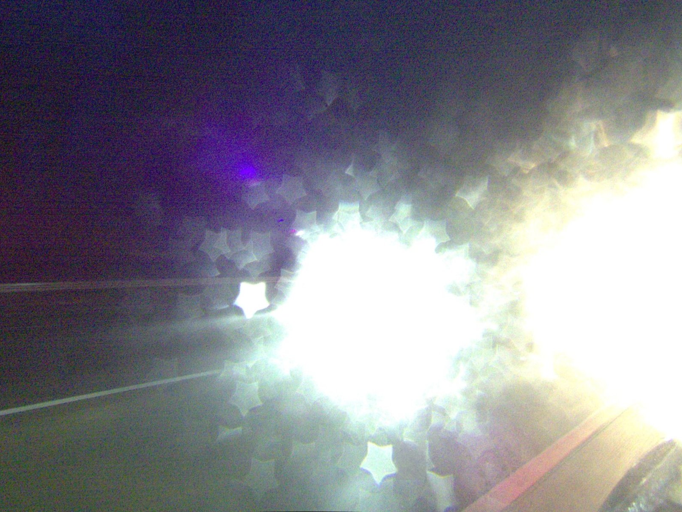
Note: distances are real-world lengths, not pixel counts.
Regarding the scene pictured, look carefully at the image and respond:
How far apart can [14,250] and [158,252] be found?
8364 mm

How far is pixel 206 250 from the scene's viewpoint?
3142 centimetres

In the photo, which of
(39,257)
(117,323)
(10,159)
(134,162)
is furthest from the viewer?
(39,257)

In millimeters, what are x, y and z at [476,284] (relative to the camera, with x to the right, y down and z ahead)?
(1501, 308, 4835)

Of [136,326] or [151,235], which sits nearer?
[136,326]

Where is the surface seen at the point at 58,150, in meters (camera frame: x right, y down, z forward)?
(-24.47, -8.75, 34.89)

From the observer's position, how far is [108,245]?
25.9m

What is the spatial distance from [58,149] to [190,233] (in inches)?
588

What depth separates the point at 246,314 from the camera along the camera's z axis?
10899mm

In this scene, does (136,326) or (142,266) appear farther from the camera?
(142,266)

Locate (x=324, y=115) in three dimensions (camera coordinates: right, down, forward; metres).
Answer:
(-0.05, -0.40, 1.25)

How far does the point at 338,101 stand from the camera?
1267mm

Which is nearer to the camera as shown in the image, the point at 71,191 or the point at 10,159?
the point at 10,159

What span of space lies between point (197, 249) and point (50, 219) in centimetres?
1639

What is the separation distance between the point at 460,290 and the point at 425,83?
13.7ft

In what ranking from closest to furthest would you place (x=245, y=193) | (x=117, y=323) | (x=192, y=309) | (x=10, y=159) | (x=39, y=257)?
(x=117, y=323) < (x=192, y=309) < (x=10, y=159) < (x=245, y=193) < (x=39, y=257)

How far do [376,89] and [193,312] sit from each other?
447 inches

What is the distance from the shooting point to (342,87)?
4.46 ft

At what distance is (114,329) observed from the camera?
8.29m

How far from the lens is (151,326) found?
28.4 feet

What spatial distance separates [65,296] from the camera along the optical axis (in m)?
16.0

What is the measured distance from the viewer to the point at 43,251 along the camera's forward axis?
3426 centimetres

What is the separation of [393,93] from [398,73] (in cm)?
5
